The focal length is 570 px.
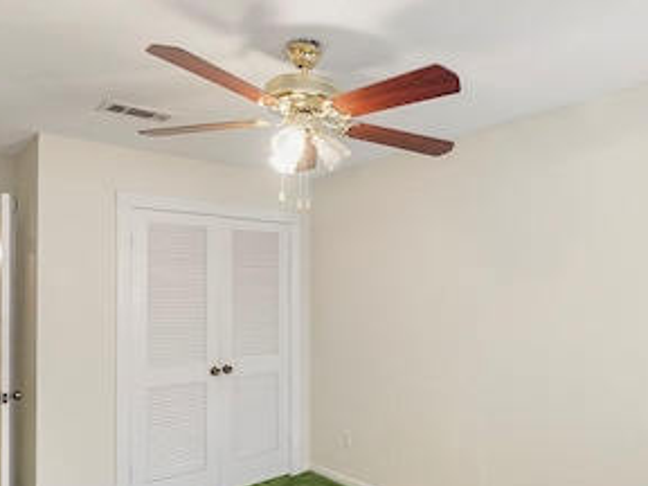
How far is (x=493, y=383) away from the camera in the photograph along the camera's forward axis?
3.20 metres

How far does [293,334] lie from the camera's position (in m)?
4.61

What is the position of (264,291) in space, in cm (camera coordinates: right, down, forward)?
(-44, 41, 447)

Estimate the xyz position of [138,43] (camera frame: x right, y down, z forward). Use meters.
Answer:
(-0.70, -0.74, 2.38)

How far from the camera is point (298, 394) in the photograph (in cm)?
456

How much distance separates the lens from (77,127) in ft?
11.3

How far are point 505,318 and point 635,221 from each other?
2.89ft

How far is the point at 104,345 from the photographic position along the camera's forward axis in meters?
3.64

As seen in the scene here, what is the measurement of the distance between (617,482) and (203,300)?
2887mm

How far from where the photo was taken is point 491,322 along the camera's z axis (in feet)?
10.6

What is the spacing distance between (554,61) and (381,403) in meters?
2.50

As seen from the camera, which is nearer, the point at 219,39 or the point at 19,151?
the point at 219,39

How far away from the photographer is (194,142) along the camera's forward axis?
3.78m

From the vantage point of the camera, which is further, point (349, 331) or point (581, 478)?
point (349, 331)

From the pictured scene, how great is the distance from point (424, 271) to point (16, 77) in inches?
94.8

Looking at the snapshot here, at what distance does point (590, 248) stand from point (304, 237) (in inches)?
96.8

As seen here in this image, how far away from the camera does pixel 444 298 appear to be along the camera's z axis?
140 inches

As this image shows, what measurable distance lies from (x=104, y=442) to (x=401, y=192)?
2529mm

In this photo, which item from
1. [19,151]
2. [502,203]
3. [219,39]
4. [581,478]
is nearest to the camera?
[219,39]

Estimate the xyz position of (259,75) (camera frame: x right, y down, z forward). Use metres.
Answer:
(-0.26, -0.70, 2.61)

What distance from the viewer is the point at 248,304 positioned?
172 inches

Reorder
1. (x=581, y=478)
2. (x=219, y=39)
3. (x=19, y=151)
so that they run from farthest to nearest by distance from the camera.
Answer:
(x=19, y=151)
(x=581, y=478)
(x=219, y=39)

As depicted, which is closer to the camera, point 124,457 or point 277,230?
point 124,457
